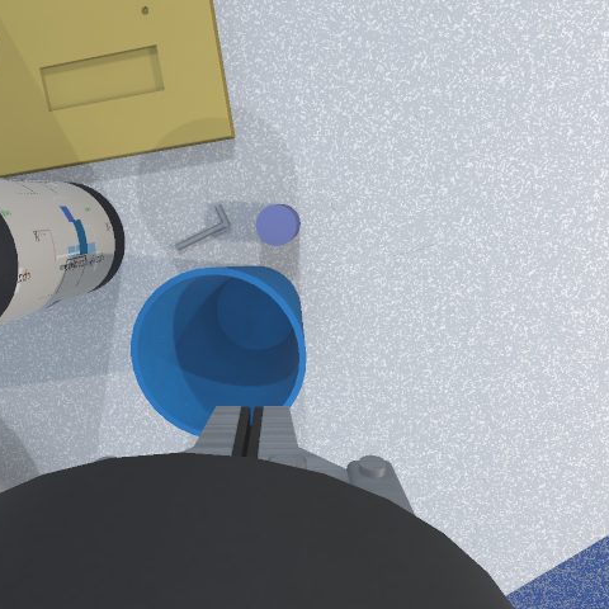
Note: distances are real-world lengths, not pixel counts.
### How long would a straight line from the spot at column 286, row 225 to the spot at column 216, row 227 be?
0.05m

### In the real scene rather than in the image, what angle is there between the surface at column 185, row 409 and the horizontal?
83 deg

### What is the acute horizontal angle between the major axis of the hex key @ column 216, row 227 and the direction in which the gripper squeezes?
25 deg

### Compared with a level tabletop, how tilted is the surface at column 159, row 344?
83 deg

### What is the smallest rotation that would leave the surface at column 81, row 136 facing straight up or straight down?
0 deg

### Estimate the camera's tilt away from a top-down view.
12 deg

